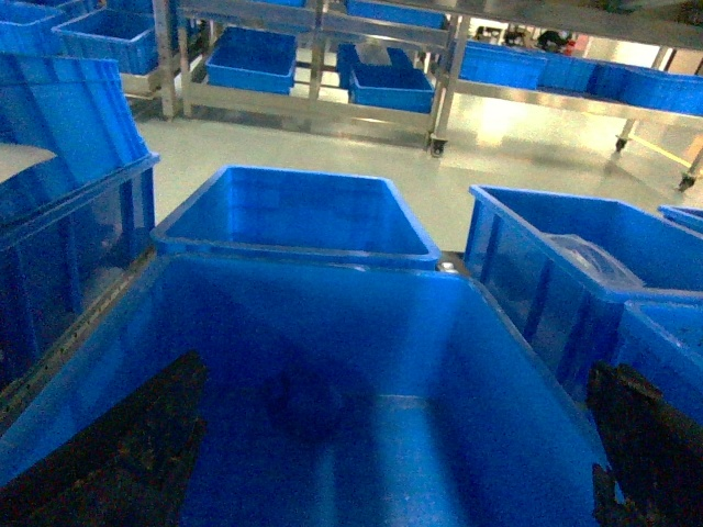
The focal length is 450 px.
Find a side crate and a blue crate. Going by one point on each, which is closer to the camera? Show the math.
Side crate: at (69, 251), depth: about 53.9 cm
Blue crate: at (271, 213), depth: about 86.7 cm
Depths: 53.9 < 86.7
Closer to the camera: side crate
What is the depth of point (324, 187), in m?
0.855
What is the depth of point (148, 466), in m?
0.075
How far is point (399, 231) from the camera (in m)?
0.673
